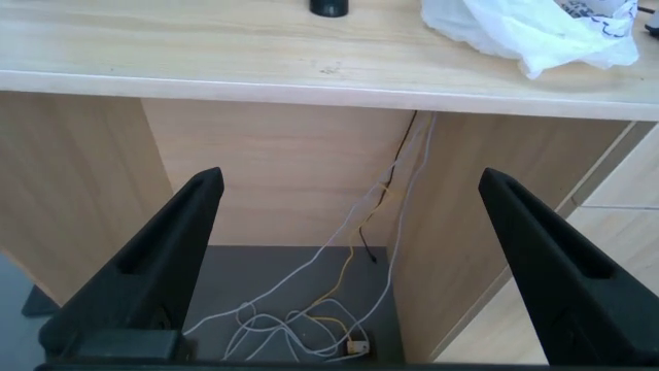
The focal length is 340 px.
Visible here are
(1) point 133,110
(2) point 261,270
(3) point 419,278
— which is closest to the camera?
(1) point 133,110

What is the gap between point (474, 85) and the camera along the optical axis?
0.333m

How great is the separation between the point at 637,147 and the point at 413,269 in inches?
27.87

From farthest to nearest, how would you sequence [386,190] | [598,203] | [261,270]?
[261,270], [386,190], [598,203]

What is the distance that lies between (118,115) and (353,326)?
904mm

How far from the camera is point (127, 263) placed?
84 millimetres

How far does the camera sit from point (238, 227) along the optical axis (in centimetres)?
121.7

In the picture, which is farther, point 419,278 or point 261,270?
point 261,270

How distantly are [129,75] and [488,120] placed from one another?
0.598 metres

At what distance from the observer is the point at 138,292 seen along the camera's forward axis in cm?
7.6

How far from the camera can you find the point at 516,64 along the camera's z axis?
378mm

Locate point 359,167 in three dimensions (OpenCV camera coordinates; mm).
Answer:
(98, -73, 1039)

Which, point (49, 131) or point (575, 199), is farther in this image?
point (49, 131)

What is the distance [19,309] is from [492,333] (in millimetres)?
1362

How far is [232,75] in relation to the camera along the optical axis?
12.08 inches

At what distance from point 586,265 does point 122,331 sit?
112 millimetres

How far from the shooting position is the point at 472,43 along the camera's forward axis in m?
0.393

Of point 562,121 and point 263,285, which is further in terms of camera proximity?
point 263,285

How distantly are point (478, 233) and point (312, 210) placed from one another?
60.4 centimetres

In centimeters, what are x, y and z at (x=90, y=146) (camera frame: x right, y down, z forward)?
(-46.0, -8.7, 66.0)

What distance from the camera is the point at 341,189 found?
1.099m

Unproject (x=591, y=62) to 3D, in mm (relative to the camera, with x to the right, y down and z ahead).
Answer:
(263, -129, 338)

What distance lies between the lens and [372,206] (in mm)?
1166
